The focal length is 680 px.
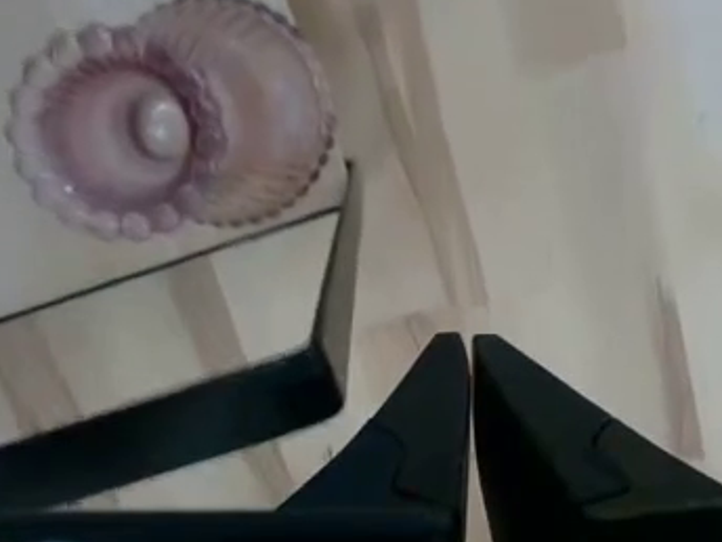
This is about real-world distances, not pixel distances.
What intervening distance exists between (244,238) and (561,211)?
123 mm

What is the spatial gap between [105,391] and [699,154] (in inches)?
10.07

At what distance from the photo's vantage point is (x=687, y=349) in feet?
0.91

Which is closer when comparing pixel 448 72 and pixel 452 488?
pixel 452 488

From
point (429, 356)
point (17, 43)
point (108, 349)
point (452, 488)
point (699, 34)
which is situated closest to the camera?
point (452, 488)

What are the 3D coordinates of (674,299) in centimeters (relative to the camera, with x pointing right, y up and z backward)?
(13.0, -1.2, -27.3)

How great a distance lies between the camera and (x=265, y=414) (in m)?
0.12

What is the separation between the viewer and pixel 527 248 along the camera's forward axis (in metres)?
0.27

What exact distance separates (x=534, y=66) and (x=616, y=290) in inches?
3.78

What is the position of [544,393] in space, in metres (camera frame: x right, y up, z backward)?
(0.022, -0.015, -0.082)

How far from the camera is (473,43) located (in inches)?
9.81

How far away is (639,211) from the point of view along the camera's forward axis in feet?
0.87

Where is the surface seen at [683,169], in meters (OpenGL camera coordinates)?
(0.127, 0.040, -0.260)

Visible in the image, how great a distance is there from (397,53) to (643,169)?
0.346ft

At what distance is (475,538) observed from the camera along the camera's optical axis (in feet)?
1.00

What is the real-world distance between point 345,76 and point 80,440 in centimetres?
17.3

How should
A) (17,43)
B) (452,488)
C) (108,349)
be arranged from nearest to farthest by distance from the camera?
(452,488), (17,43), (108,349)

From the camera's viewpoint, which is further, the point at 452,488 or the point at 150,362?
the point at 150,362

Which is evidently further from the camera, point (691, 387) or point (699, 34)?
point (691, 387)

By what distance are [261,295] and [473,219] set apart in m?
0.09

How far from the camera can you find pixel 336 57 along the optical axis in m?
0.25

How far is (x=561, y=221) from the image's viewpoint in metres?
0.27

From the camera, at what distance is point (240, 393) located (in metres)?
0.12
